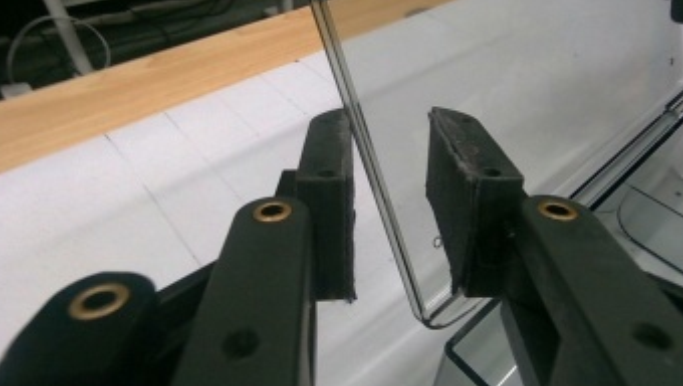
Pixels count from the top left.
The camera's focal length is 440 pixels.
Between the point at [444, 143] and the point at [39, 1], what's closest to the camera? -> The point at [444, 143]
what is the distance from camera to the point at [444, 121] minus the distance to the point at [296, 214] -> 2.4 cm
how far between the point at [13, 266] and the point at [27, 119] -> 13.2 cm
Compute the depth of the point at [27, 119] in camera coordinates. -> 27.0 cm
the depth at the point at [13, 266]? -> 17.8 cm
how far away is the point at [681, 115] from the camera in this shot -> 17.8 cm
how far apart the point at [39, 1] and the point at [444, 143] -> 152.5 cm
